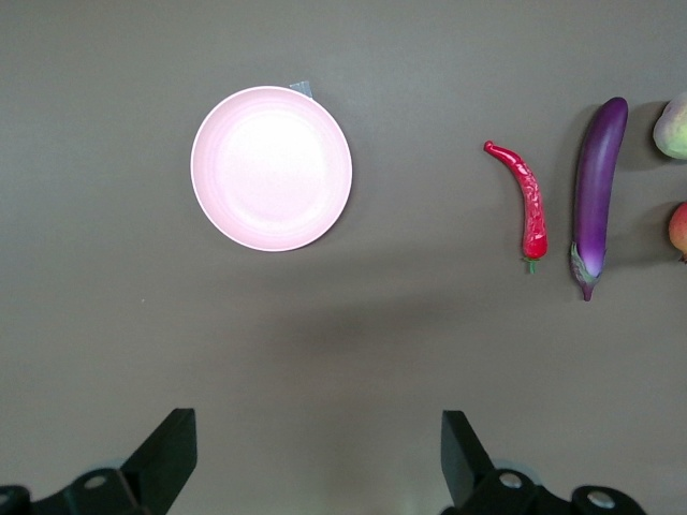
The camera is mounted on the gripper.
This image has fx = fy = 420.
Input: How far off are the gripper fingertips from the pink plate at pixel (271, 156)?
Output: 41.1 centimetres.
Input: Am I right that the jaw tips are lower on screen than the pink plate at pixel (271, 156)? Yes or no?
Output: Yes.
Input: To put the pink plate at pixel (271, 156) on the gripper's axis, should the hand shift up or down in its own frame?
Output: Up.
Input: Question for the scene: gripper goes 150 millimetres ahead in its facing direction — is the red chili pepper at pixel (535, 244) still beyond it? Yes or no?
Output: Yes.
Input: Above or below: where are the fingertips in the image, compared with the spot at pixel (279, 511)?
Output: Above.
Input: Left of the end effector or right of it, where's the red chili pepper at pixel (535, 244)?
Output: Right.
